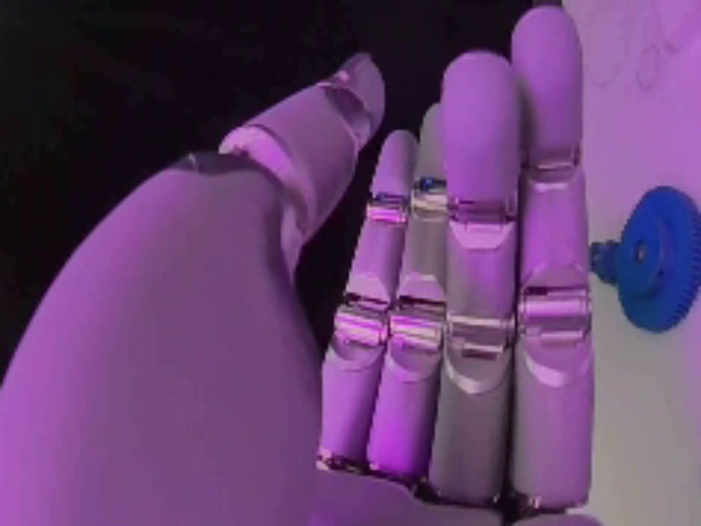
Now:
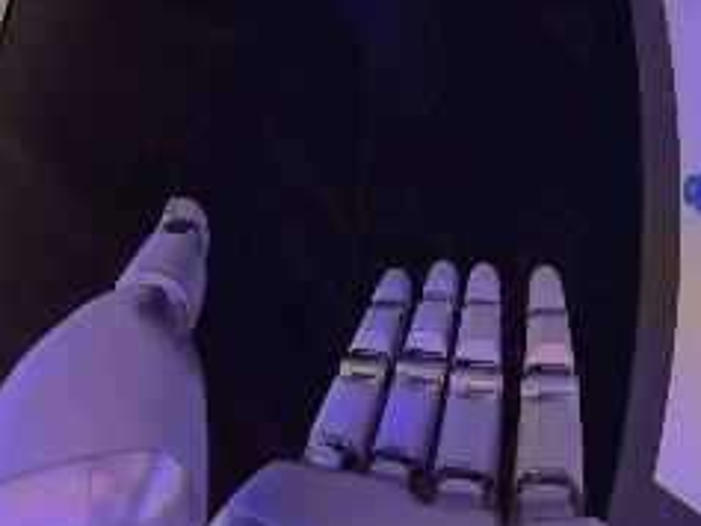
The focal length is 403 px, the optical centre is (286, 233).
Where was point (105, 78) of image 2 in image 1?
[18, 94]
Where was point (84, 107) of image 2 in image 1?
out of view
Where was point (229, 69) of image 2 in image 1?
[141, 114]
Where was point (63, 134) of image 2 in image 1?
out of view
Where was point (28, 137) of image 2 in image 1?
out of view
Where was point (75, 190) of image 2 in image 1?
out of view
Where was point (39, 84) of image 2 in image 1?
out of view
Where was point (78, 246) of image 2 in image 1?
out of view
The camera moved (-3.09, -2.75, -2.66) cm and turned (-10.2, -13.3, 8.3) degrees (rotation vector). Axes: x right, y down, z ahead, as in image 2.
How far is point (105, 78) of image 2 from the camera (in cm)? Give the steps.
Match in image 1: (18, 94)
Lens distortion: too large to triangulate
Estimated depth ≈ 94.9 cm
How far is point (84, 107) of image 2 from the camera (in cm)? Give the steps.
Match in image 1: out of view, so can't triangulate
Estimated depth ≈ 95.5 cm
